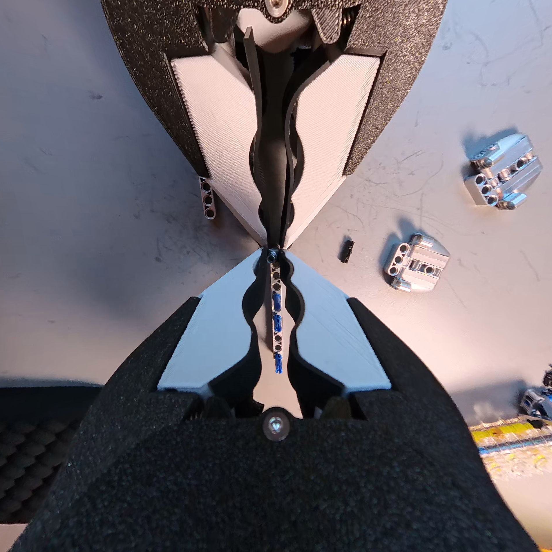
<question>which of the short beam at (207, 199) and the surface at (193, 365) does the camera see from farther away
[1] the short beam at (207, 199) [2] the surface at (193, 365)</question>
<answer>1</answer>
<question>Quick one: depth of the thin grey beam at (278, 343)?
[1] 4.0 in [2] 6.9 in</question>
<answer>2</answer>
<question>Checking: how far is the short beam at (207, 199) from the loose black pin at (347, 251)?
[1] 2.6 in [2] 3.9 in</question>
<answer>2</answer>
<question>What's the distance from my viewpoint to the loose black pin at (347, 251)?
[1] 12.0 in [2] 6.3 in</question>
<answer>2</answer>
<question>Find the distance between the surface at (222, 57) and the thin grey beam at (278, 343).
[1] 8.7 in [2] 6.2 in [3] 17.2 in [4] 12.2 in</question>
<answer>2</answer>
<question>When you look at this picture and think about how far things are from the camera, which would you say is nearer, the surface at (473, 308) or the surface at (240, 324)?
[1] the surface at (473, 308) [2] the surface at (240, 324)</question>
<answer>2</answer>
